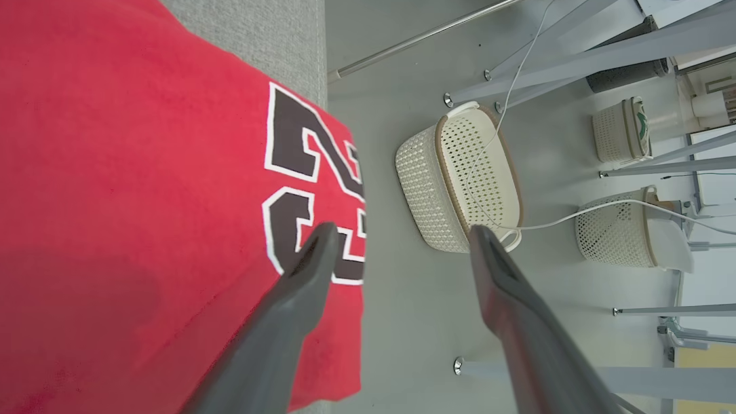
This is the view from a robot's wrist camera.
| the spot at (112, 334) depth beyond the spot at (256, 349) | 4.8 cm |
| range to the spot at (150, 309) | 12.6 cm |
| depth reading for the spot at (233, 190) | 15.6 cm |
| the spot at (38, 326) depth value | 10.3 cm |
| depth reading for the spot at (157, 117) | 13.2 cm |
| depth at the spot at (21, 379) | 9.9 cm |
